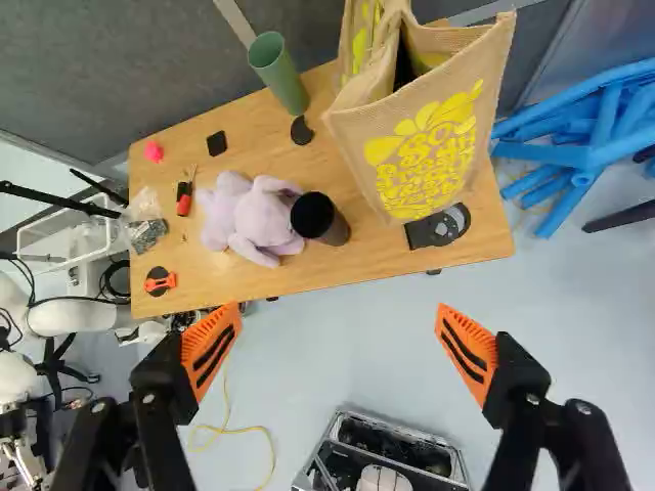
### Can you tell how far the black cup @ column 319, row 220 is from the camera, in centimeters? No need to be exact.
Close to 55cm.

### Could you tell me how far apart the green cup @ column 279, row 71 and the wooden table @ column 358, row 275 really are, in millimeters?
495mm

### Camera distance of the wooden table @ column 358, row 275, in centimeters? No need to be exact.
Looks like 59cm.

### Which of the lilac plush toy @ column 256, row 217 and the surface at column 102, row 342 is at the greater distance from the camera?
The surface at column 102, row 342 is further.

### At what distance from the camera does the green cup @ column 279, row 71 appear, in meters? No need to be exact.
0.54m from the camera.

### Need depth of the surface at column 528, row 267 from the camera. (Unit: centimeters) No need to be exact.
About 111cm.

